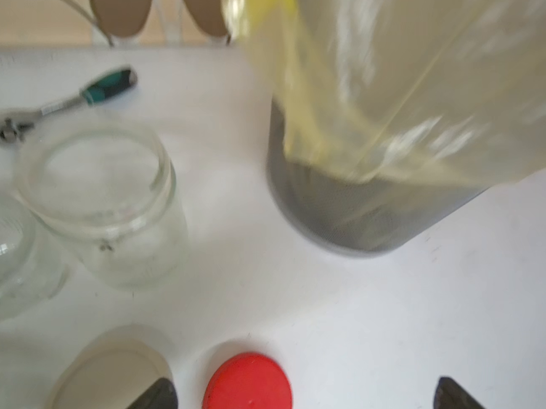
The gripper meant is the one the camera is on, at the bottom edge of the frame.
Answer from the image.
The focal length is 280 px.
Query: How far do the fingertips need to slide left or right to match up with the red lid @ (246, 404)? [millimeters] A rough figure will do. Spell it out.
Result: left by forty-six millimetres
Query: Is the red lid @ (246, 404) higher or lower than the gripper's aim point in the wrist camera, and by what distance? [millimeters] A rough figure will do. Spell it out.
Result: down by one hundred twenty millimetres
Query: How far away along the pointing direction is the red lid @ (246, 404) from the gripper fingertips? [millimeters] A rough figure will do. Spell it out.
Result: seventy-six millimetres
